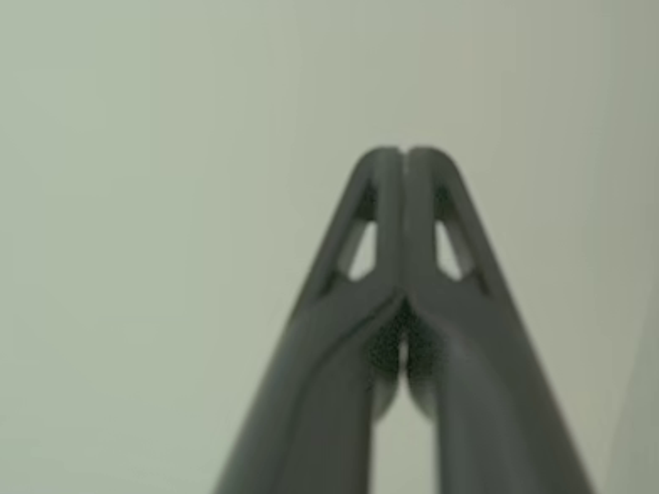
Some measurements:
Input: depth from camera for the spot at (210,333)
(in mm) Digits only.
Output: 1072
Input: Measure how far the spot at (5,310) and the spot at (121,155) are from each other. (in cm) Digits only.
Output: 32.0
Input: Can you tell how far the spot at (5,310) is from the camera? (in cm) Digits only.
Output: 108.6
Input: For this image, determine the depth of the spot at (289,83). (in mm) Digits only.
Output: 790
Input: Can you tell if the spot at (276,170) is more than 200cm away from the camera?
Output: Nope
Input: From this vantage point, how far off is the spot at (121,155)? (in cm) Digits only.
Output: 88.7
